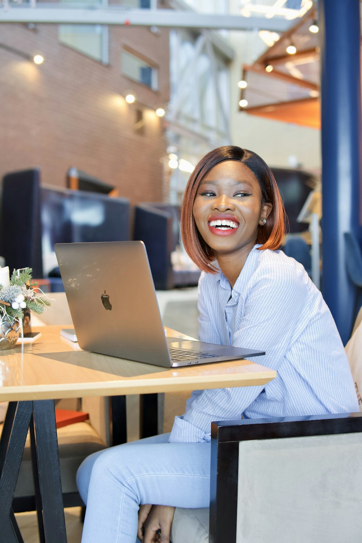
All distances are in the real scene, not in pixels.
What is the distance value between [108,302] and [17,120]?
261 inches

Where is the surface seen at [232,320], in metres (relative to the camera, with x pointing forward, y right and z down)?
(1.29, 0.13, 0.12)

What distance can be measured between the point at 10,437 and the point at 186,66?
39.2 ft

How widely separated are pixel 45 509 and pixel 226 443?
0.40 meters

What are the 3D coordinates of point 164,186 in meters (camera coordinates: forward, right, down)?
(10.68, -0.33, -1.75)

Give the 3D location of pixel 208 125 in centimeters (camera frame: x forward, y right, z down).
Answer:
(1282, 68, -365)

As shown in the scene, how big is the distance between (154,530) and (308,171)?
354 inches

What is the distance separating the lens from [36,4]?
5750mm

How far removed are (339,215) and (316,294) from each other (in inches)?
87.1

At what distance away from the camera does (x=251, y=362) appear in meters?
0.98

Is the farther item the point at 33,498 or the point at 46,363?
the point at 33,498

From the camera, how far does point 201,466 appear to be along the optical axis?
1.02 m

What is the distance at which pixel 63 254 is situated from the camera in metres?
1.13

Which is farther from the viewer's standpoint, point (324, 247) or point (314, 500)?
point (324, 247)

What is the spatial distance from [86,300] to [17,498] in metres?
0.79

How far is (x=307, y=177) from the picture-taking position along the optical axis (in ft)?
29.1

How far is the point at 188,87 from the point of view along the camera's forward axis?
39.2 feet

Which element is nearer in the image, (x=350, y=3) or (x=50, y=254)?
(x=350, y=3)

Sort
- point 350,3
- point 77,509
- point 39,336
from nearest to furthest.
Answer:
1. point 39,336
2. point 77,509
3. point 350,3

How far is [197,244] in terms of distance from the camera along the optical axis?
1450mm

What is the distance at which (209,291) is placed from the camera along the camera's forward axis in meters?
1.43

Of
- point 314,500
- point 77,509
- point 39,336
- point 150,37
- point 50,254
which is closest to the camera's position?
point 314,500

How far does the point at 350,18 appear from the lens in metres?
3.23
